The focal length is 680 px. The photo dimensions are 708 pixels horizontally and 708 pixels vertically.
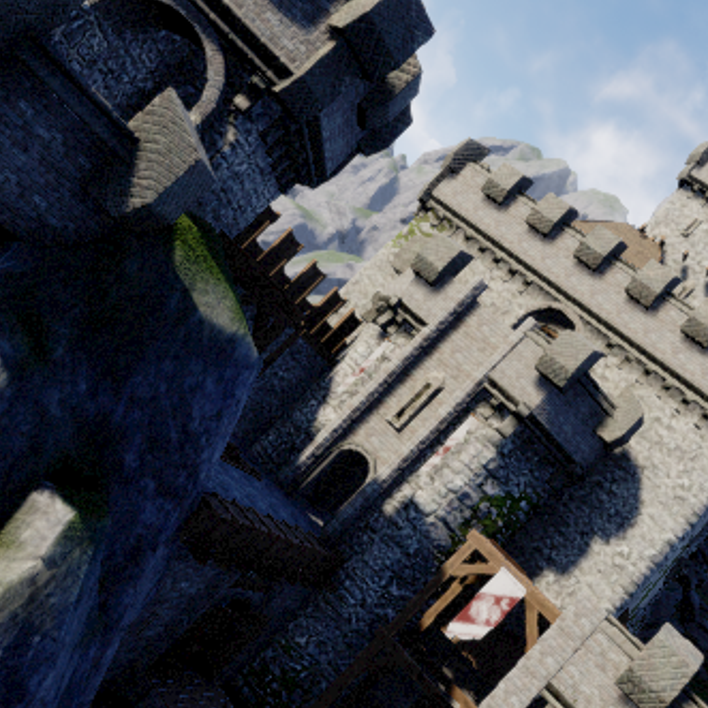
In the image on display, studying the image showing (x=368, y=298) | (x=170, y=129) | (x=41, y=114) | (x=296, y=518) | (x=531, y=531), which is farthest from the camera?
(x=368, y=298)

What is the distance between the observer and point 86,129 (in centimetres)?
1233

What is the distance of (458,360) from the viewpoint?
2636 centimetres

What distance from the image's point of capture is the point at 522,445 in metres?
24.6

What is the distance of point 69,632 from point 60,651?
313 millimetres

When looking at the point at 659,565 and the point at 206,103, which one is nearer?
the point at 206,103

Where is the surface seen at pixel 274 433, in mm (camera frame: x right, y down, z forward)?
(-2991, 3241, 28260)

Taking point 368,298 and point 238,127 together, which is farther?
point 368,298

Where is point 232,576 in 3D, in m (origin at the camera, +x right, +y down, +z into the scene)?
(-3.27, 6.23, 19.54)

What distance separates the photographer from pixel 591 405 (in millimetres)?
24500

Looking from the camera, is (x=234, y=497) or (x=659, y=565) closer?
(x=234, y=497)

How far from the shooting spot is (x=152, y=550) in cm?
1537

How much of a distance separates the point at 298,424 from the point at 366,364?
3616 millimetres

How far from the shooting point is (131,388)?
13858 millimetres

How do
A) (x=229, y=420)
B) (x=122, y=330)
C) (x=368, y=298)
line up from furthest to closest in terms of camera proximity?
(x=368, y=298)
(x=229, y=420)
(x=122, y=330)

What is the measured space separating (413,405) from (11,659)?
1688cm

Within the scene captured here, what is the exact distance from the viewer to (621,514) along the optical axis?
25.5m

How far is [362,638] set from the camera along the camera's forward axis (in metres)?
24.5

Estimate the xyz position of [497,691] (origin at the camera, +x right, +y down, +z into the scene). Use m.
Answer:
(4.15, 9.77, 18.80)

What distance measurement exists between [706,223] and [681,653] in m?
33.0

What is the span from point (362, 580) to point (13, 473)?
49.3ft

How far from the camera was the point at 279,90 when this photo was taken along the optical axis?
1514 centimetres

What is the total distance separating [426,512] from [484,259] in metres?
13.5
